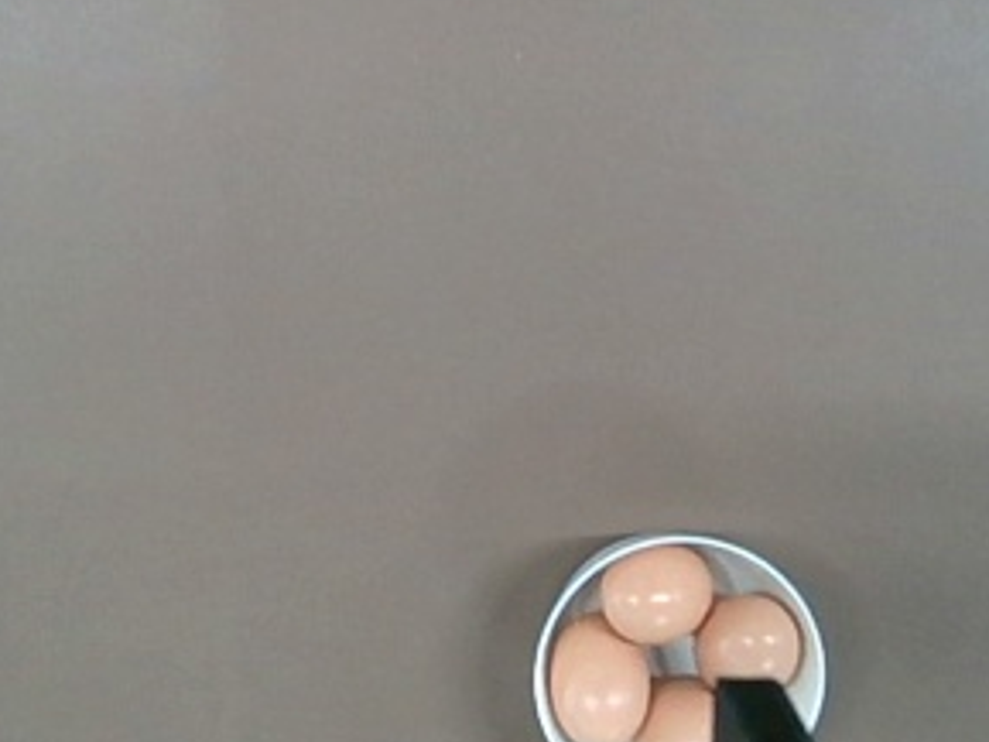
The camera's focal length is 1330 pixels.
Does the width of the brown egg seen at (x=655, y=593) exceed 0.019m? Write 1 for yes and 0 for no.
1
